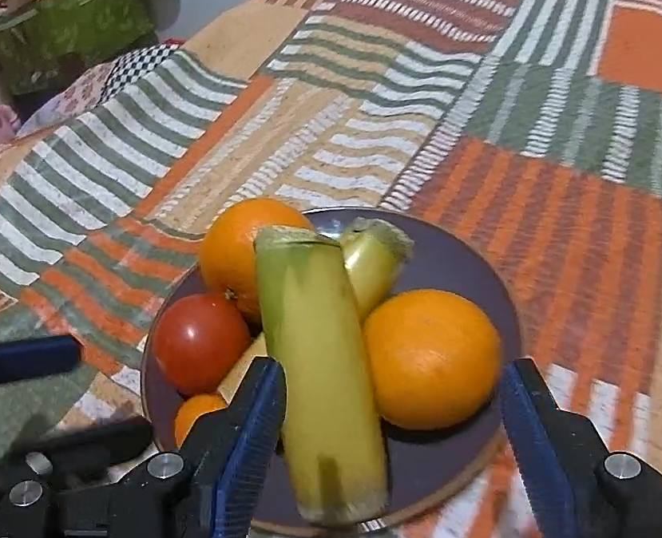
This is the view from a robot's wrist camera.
farther object (pixel x=531, y=449 | pixel x=281, y=17): pixel x=281, y=17
pixel x=227, y=184 depth (from camera) (centimeters): 36.9
distance from camera to pixel x=187, y=33 (centimeters): 157.4
camera range to pixel x=19, y=1 (centimeters): 110.3
